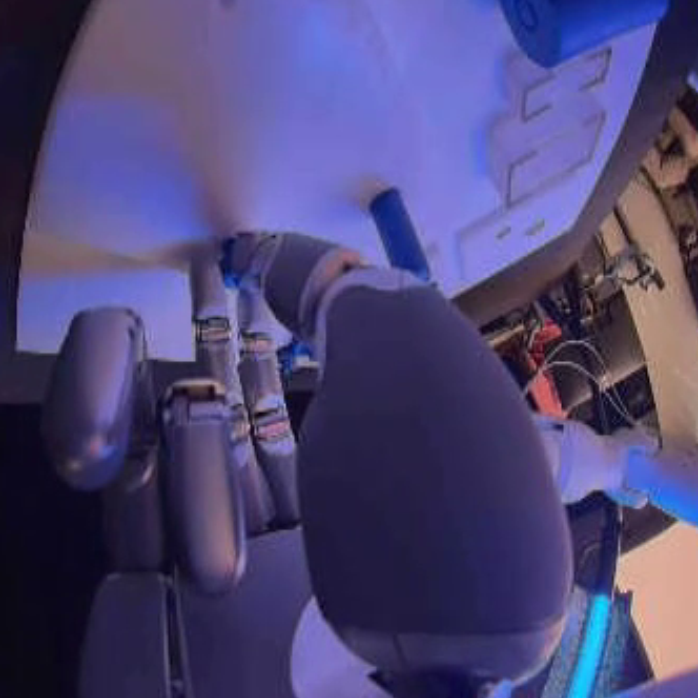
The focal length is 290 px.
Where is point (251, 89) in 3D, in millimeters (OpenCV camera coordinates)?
(-27, -61, 66)

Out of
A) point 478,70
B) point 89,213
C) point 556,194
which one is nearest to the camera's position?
point 89,213

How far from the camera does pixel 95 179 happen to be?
59 millimetres

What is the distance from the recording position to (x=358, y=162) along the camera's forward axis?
0.363 feet

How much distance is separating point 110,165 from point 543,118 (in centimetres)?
17.9

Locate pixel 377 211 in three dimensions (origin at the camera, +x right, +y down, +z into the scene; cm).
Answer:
(1.4, -5.1, 12.5)

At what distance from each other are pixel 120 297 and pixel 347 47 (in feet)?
0.447

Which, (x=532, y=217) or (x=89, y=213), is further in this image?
(x=532, y=217)

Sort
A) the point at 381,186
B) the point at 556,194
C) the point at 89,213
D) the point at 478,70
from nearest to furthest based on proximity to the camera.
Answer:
1. the point at 89,213
2. the point at 478,70
3. the point at 381,186
4. the point at 556,194

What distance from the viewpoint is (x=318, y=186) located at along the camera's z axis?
0.368 feet

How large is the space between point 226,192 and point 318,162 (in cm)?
3.7

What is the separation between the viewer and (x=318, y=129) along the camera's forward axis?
0.293 feet

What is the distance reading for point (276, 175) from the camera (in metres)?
0.098

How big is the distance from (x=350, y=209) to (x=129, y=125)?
10.0 cm

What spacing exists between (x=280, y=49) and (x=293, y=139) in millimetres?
28

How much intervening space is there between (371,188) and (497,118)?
7.2cm

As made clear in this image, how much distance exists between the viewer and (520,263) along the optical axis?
1.154 ft

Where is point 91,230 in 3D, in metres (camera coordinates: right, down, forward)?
(-0.090, -0.035, 0.070)

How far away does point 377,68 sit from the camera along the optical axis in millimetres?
79

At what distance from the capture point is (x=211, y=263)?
0.387 ft

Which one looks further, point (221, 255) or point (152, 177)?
point (221, 255)

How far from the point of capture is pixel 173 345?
0.188 metres
